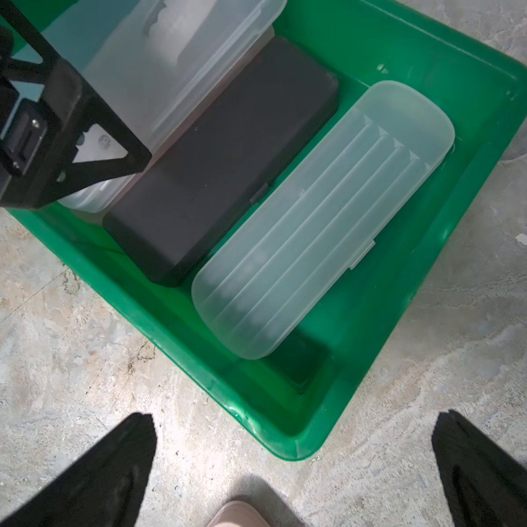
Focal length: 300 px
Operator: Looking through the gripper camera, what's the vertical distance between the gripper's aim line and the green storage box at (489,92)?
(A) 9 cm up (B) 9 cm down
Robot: (A)
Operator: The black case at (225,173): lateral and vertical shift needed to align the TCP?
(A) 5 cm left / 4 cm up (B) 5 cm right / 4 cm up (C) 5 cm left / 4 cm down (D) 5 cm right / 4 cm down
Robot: (A)
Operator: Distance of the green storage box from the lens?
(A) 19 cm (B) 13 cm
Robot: (A)
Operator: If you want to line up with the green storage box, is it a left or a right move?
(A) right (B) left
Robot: (A)
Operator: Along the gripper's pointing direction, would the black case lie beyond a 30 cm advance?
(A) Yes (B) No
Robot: (B)
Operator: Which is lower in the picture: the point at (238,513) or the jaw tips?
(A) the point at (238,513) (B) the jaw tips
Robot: (A)
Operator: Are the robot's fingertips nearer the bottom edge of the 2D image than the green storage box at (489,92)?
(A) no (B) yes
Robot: (B)
